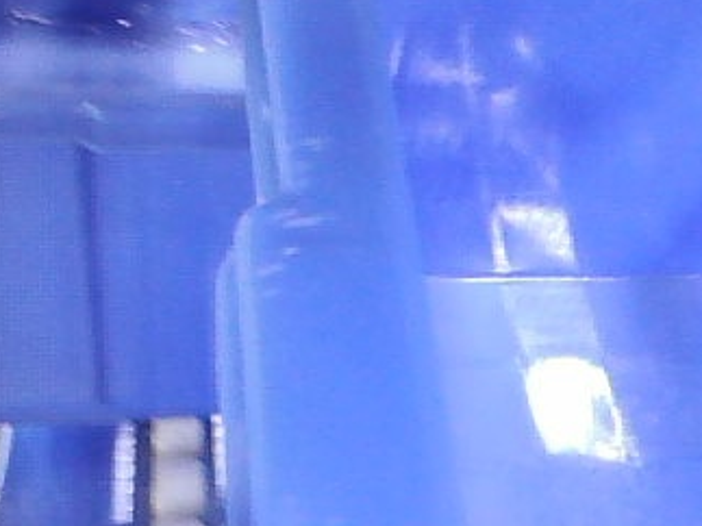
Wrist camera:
Operator: Which is further off, the point at (120, 403) or the point at (142, 107)?
Robot: the point at (120, 403)
Operator: the depth at the point at (303, 181)? I need it in meters.
Robot: about 0.144 m
Operator: how far between the point at (522, 522) and the point at (170, 481)
I need it in meters.
Robot: about 0.331 m
Operator: How far is it from the point at (677, 168) over to the point at (622, 387)? I need it in meters.
Robot: about 0.069 m
Operator: Does the point at (677, 168) lie beyond 0.4 m of the camera?
Robot: no
Operator: For this image, determine the depth of the point at (622, 387). I need it in meters.
Robot: about 0.331 m
Operator: between the point at (170, 481) and the point at (522, 522) which is further from camera
Robot: the point at (170, 481)
